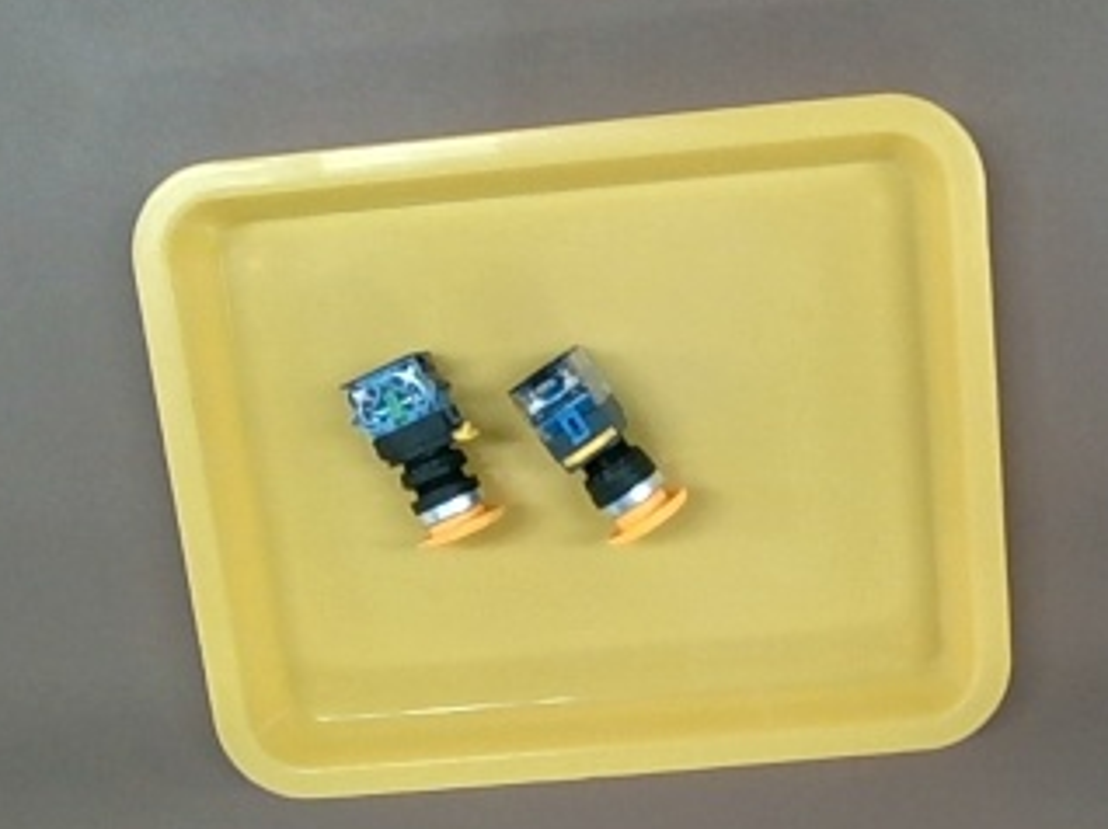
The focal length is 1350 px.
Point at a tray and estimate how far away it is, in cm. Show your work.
Position in the image: (764, 269)
Opposite edges: (175, 493), (994, 412)
Span in the image = √((994 - 175)² + (493 - 412)²) = 823 px
Real span ≈ 32.9 cm
Distance from the camera = focal length × real span / span in the image = 1350 × 32.9 / 823 = 54.0 cm
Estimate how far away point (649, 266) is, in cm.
54.9
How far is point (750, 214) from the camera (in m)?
0.543
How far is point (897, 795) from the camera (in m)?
0.592
